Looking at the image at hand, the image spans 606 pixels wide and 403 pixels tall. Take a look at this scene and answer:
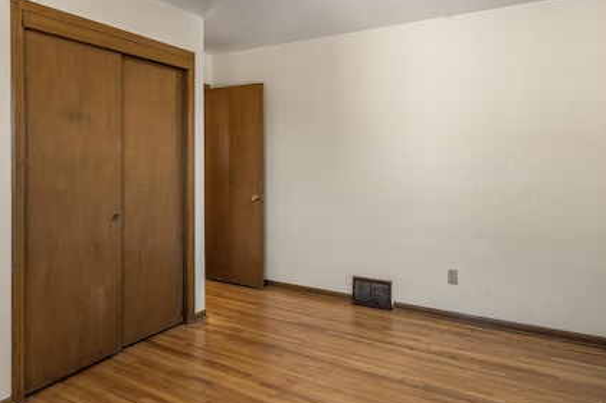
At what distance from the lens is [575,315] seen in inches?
124

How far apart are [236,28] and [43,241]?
2378mm

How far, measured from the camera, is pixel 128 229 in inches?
117

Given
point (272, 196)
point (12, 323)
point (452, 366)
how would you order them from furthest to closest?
point (272, 196) → point (452, 366) → point (12, 323)

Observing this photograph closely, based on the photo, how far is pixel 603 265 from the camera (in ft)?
9.99

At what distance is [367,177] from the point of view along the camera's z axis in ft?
12.8

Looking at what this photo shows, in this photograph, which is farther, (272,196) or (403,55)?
(272,196)

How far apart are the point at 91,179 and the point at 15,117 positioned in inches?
23.4

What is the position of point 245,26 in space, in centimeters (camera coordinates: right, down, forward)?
(-53, -160, 363)

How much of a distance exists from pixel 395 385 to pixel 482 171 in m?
1.80

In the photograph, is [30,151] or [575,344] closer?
[30,151]

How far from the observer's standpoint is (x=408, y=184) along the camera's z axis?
3702 millimetres

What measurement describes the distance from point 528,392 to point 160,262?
2594mm

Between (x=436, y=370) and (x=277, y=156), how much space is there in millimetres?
2528

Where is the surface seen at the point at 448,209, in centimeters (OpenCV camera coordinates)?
(123, 5, 354)

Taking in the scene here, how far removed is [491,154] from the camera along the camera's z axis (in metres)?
3.34

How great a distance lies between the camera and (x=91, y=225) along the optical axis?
271cm

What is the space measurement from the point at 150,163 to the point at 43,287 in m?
1.08

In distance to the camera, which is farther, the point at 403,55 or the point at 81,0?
the point at 403,55

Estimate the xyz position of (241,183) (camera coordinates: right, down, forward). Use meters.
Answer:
(-0.67, -0.21, 4.44)

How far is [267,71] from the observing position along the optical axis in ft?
14.2

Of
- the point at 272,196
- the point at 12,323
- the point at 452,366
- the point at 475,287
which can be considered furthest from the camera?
the point at 272,196

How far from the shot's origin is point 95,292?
2.77 metres
